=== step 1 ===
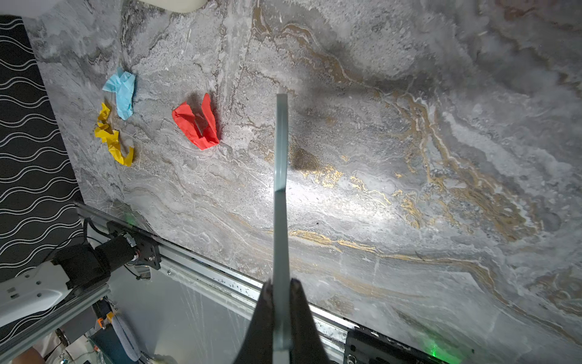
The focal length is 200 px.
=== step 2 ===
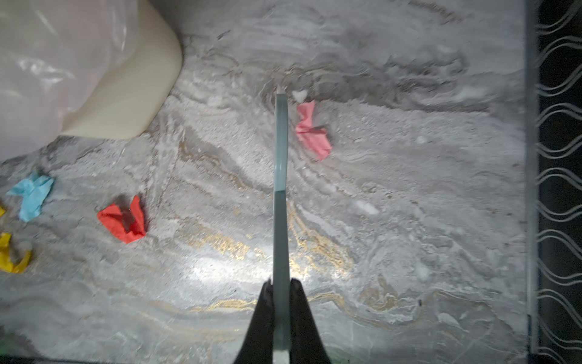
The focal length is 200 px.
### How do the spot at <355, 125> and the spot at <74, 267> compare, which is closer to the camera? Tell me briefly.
the spot at <355, 125>

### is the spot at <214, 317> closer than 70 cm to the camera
Yes

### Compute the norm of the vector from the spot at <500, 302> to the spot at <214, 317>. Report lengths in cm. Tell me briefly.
40.7 cm or so.

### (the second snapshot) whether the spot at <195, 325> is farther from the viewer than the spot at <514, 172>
Yes

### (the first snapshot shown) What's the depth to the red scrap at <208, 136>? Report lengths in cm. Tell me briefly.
Estimated at 28.5 cm.

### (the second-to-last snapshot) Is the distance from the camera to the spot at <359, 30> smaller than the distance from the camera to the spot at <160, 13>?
Yes

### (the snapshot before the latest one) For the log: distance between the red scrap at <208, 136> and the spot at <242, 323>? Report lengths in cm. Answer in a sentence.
That's roughly 32.4 cm.

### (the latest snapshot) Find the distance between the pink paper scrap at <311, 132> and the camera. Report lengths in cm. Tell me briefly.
Maybe 28.7 cm.

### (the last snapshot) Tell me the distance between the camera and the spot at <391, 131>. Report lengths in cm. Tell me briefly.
Around 28.5 cm.

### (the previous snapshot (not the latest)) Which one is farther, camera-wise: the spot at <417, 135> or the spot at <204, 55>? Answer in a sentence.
It's the spot at <204, 55>.

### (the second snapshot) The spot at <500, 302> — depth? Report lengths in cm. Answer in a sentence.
The spot at <500, 302> sits about 27.4 cm away.

